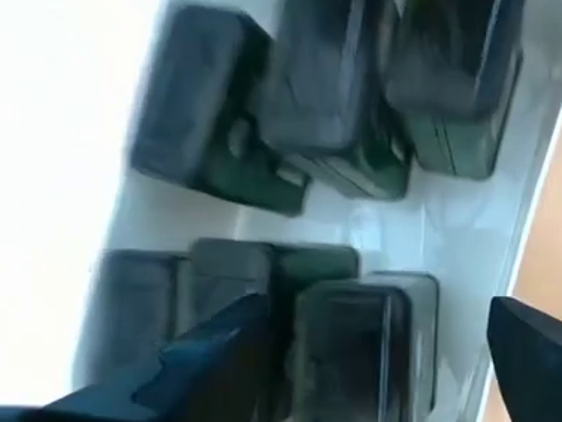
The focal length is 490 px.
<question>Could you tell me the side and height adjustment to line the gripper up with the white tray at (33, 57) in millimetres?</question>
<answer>Left 189 mm, then up 58 mm</answer>
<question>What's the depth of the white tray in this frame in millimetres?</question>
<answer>Approx. 283 mm</answer>
